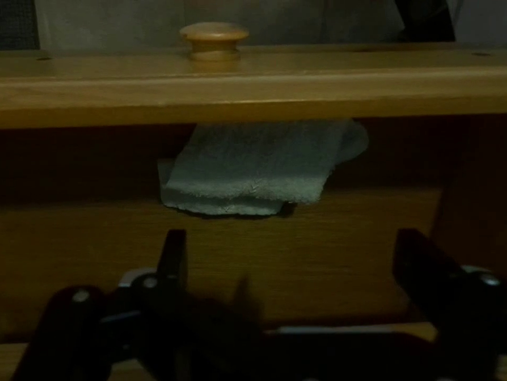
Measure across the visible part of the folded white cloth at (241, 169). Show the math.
Real span ≈ 15.0 cm
Endpoints: (158, 173), (336, 165)
Apparent span = √((336 − 158)² + (173 − 165)²) = 178 px
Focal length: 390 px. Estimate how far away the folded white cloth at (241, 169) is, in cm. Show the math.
Depth = focal length × real span / apparent span = 390 × 15.0 / 178 = 32.9 cm
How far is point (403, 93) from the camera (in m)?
0.204
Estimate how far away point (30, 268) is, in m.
0.396
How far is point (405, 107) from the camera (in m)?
0.205
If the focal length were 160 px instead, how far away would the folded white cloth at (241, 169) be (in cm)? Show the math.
Depth = focal length × real span / apparent span = 160 × 15.0 / 178 = 13.5 cm
